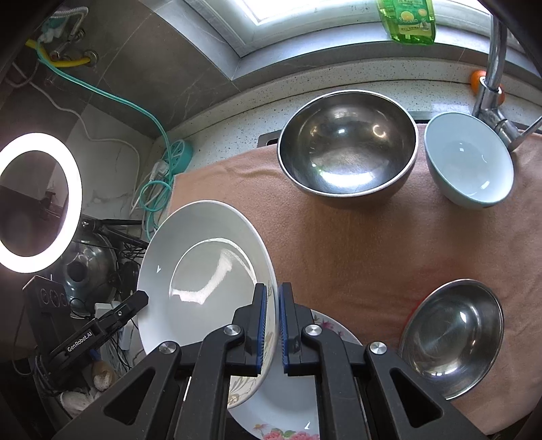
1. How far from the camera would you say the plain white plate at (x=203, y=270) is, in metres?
~0.19 metres
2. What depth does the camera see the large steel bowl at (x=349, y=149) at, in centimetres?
~22 centimetres
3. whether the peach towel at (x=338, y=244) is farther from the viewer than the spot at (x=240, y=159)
no
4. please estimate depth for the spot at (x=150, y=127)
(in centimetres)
~48 centimetres
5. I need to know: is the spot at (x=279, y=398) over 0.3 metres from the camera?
no
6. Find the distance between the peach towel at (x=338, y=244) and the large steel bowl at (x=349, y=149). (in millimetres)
~111 millimetres
